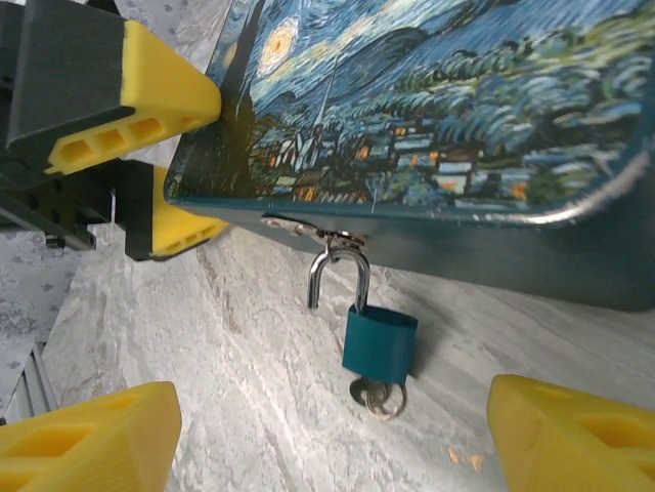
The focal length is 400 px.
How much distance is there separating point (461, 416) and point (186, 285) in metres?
0.225

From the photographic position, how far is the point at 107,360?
1.173ft

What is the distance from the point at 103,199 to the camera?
231 mm

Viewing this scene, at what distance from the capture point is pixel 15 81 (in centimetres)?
12.6

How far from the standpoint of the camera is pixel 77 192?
0.200 meters

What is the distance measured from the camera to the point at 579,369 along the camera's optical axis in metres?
0.112

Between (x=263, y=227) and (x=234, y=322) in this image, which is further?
(x=234, y=322)

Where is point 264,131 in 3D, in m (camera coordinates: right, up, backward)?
(-0.021, 0.037, -0.128)

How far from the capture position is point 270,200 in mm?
112

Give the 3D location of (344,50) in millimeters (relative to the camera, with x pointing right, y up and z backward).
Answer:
(4, 54, -110)

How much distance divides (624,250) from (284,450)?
16.1 cm

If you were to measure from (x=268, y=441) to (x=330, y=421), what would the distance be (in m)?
0.040

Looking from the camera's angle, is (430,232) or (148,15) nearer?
(430,232)

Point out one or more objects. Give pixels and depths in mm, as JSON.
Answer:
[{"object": "blue starry-night box", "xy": [440, 92], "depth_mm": 80}, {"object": "padlock", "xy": [379, 343], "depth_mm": 131}, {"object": "key", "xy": [377, 395], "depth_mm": 154}]

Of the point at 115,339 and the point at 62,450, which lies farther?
the point at 115,339

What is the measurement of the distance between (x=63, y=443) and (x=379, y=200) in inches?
2.97

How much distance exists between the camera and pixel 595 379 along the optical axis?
10.9 cm

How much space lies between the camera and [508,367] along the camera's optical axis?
0.125 metres
